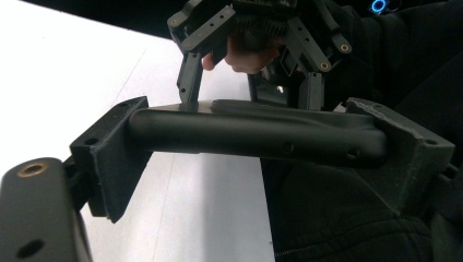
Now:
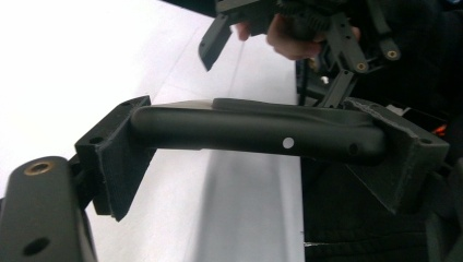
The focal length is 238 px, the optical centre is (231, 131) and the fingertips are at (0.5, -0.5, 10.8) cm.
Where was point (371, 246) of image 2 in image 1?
[338, 243]
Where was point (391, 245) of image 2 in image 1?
[355, 238]
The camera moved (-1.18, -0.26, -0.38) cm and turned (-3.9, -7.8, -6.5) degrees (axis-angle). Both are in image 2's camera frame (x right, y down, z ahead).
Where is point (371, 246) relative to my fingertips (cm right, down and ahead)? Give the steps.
Same point in image 1: (338, 243)
Lens distortion: small
Without the rotation = (338, 243) rotated by (3.9, 7.8, 6.5) degrees = (362, 244)
Parallax in x = 362 - 371 = -9 px, too small to triangulate
Depth: about 23.7 cm
Right of the camera: about 14.1 cm
Down from the camera: about 11.6 cm
Offset = (right, down, depth) - fingertips = (14.1, 11.6, 23.7) - (0.5, -0.5, 10.8) = (13.6, 12.1, 12.9) cm
Between the fingers? no
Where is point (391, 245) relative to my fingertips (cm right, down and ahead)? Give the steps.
Same point in image 1: (355, 238)
Lens distortion: small
Without the rotation = (355, 238) rotated by (3.9, 7.8, 6.5) degrees = (382, 242)
Parallax in x = 382 - 391 = -9 px, too small to triangulate
Depth: about 22.9 cm
Right of the camera: about 15.6 cm
Down from the camera: about 11.1 cm
Offset = (right, down, depth) - fingertips = (15.6, 11.1, 22.9) - (0.5, -0.5, 10.8) = (15.1, 11.6, 12.1) cm
Between the fingers? no
